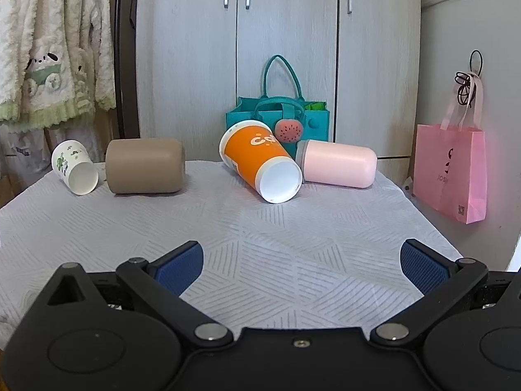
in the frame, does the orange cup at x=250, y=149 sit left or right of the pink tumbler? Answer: Left
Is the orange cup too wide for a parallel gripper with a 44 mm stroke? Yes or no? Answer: Yes
